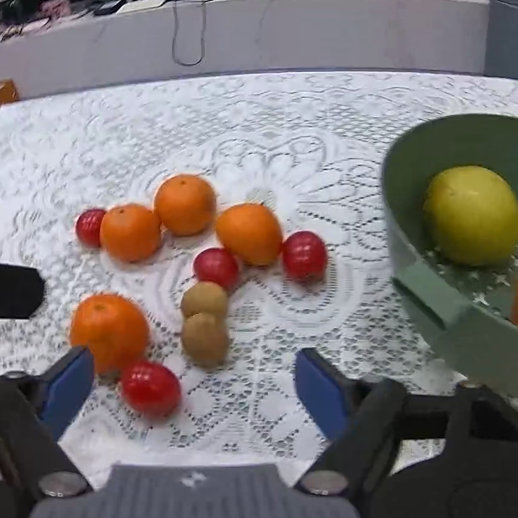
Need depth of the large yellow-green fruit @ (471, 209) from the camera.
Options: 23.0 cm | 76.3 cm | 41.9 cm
23.0 cm
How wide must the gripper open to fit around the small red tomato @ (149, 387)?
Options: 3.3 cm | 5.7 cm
3.3 cm
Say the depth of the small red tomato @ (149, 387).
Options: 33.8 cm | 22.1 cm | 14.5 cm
22.1 cm
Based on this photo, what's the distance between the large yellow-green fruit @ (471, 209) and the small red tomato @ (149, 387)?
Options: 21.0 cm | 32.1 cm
21.0 cm
